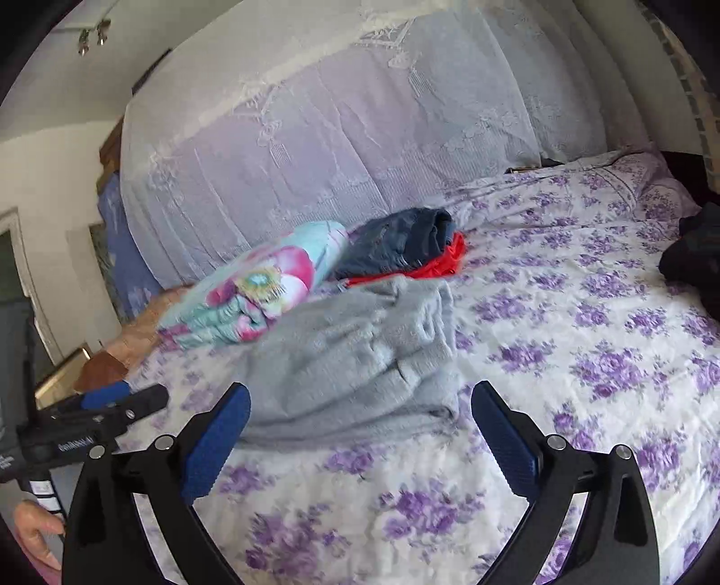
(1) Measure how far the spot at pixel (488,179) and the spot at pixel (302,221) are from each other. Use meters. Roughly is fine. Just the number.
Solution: 0.54
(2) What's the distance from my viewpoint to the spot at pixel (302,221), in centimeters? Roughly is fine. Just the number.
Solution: 80
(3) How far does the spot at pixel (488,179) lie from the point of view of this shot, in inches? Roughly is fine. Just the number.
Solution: 22
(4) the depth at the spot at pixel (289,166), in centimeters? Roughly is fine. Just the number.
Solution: 72
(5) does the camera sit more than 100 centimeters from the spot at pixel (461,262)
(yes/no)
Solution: no
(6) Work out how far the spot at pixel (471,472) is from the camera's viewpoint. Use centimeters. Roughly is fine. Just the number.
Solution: 15
